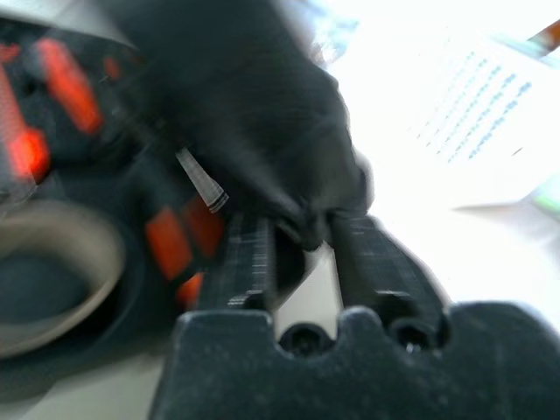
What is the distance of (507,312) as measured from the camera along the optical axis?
0.06 m

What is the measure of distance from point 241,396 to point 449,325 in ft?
0.12

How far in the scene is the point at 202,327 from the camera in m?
0.06

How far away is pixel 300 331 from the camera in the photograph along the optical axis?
67mm

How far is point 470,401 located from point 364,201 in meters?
0.07

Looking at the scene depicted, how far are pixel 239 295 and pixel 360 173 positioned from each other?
0.203ft

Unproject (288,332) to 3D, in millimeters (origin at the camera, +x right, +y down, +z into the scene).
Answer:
(2, 24, 65)

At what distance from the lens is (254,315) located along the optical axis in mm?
65

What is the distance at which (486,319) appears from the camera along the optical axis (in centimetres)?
6.0

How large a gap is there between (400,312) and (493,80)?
0.28 meters

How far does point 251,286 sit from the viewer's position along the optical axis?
2.70 inches

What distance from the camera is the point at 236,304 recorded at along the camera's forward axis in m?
0.07

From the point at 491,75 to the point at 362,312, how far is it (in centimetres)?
29.3

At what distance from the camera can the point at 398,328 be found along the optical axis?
0.06 metres

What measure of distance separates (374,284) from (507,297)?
21.7 cm

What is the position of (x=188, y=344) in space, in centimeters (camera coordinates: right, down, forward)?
(-1.5, 2.3, 5.8)

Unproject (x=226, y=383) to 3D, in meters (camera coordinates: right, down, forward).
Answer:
(-0.008, 0.027, 0.052)

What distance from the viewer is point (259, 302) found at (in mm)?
69
